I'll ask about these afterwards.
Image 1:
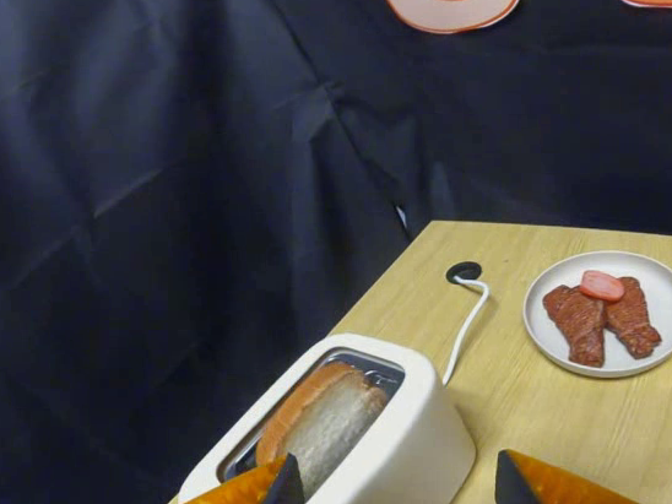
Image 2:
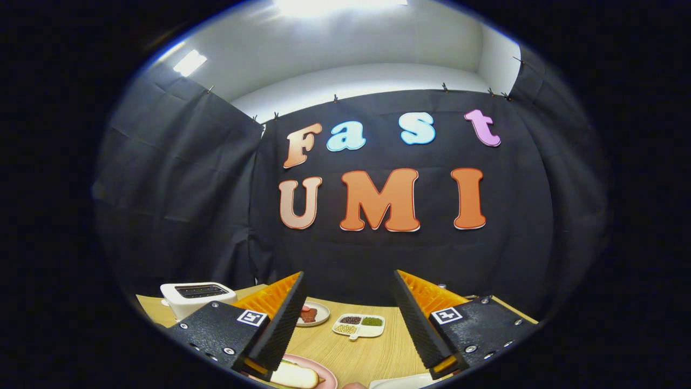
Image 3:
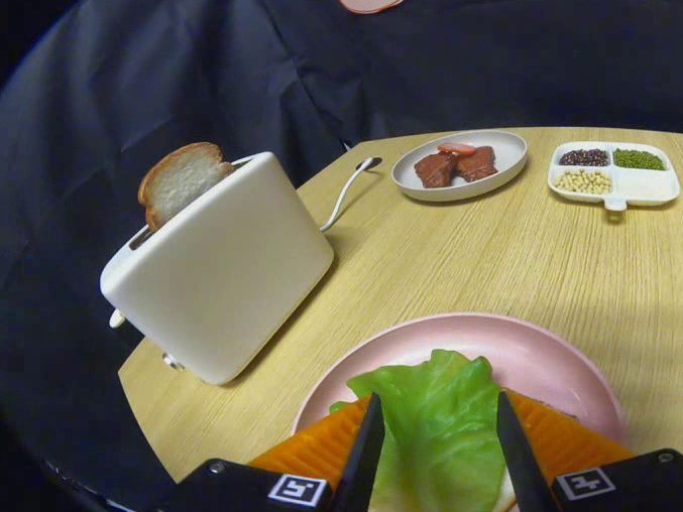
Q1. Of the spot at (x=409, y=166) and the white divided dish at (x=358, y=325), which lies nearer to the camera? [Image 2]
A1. white divided dish at (x=358, y=325)

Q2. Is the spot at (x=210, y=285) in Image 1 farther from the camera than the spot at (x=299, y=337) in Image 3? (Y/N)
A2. Y

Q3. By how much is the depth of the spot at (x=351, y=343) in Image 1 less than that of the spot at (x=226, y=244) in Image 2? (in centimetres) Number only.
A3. 62.2

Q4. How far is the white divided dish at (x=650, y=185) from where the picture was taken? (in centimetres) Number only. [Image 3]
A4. 23.3

